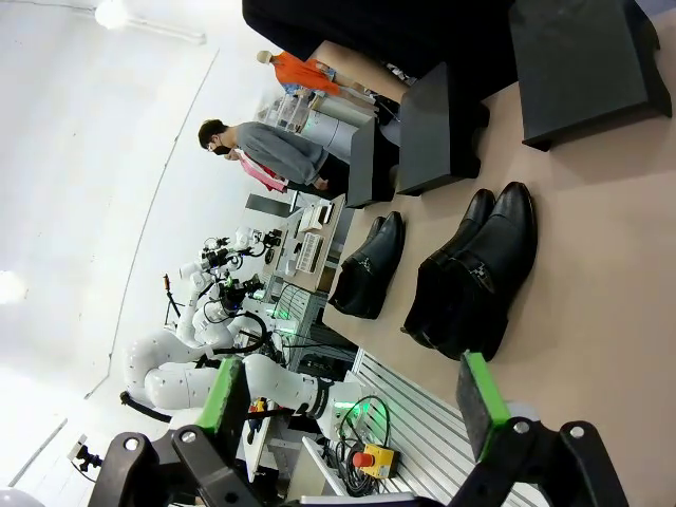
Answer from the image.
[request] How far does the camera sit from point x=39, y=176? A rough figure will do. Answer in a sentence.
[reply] The estimated depth of point x=39, y=176 from the camera is 157 in.
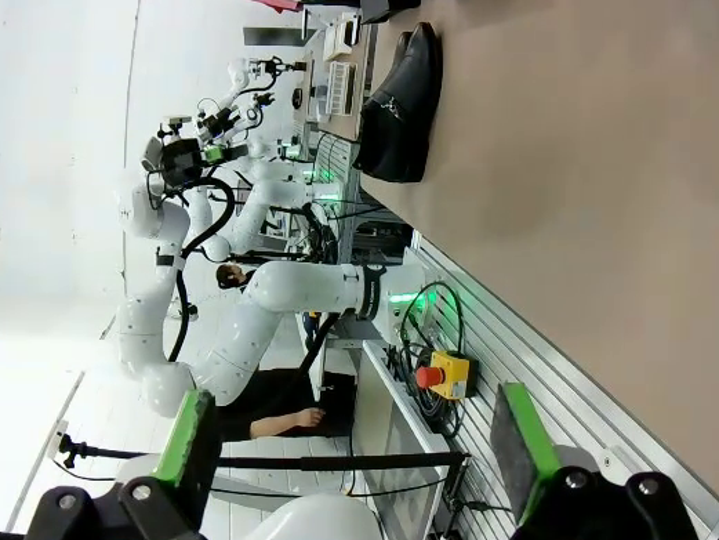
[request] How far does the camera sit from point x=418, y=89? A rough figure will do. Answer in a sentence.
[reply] The estimated depth of point x=418, y=89 from the camera is 30 in.
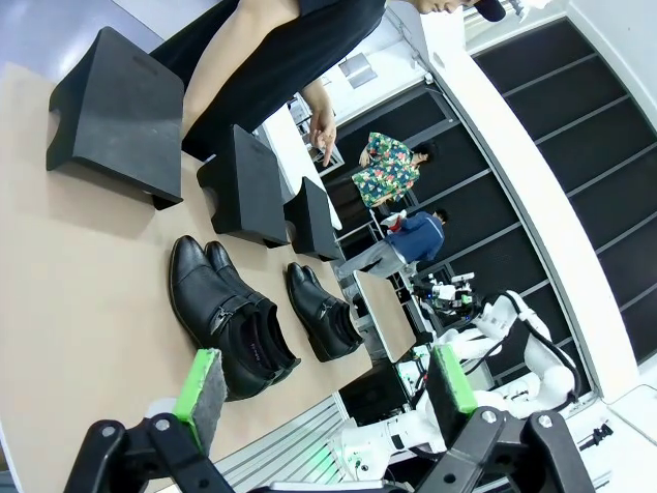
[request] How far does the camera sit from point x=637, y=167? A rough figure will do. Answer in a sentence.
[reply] The estimated depth of point x=637, y=167 from the camera is 151 in.
